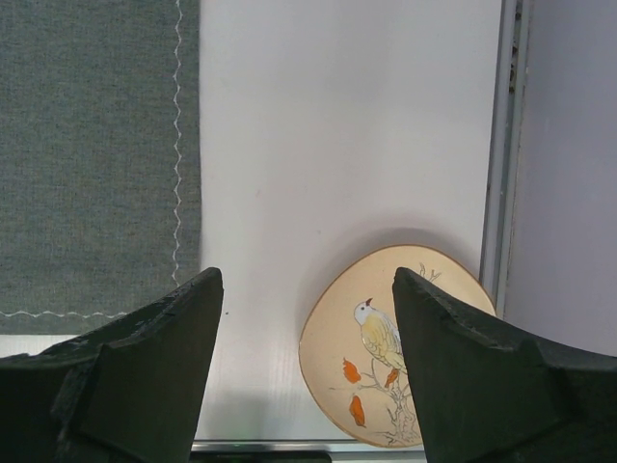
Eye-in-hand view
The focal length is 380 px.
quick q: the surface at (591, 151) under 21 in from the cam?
yes

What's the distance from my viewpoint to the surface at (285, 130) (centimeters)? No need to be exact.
about 37 cm

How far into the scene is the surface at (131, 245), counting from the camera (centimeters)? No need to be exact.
about 36 cm

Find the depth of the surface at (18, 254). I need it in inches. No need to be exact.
about 14 in

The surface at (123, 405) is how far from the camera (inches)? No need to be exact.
about 3 in

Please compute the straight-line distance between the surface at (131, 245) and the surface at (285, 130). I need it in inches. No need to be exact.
about 7 in

